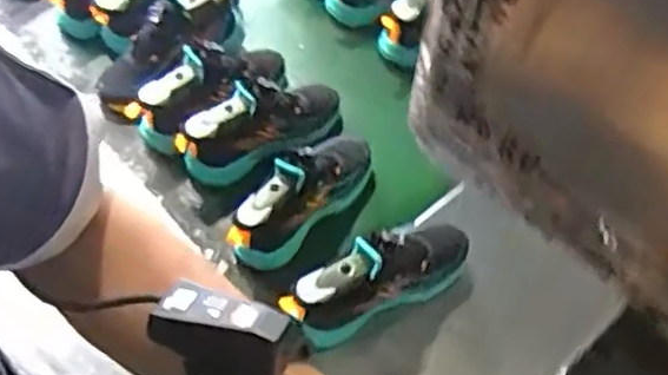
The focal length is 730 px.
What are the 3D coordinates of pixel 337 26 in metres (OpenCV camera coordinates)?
(0.006, -0.255, 1.158)

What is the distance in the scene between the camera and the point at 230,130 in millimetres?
952

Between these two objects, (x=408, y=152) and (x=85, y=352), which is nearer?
(x=85, y=352)

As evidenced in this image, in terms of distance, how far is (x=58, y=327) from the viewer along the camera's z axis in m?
0.808

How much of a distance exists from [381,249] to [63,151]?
42.7cm

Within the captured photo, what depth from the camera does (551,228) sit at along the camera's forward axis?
1.324 ft

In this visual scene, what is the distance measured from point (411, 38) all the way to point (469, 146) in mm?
670

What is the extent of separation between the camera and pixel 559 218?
1.292ft

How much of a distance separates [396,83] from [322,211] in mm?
292

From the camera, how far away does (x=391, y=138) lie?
102.8 cm

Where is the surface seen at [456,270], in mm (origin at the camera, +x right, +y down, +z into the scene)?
(144, 97, 851)

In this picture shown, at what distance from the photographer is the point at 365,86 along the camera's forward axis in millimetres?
1093

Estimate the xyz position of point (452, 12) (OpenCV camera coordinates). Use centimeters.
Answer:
(6.2, -9.2, 38.1)

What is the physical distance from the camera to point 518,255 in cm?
93.1

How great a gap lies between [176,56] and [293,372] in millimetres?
699

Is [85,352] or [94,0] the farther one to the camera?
[94,0]

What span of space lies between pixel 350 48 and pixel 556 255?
0.457 m

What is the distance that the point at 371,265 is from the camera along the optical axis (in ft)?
2.508

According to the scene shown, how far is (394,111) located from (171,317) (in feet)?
2.487

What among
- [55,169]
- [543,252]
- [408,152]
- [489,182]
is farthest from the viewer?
[408,152]

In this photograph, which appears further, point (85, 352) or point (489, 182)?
point (85, 352)

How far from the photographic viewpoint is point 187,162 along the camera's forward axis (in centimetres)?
97.2

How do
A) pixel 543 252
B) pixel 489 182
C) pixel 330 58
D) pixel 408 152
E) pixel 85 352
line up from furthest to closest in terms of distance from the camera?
1. pixel 330 58
2. pixel 408 152
3. pixel 543 252
4. pixel 85 352
5. pixel 489 182
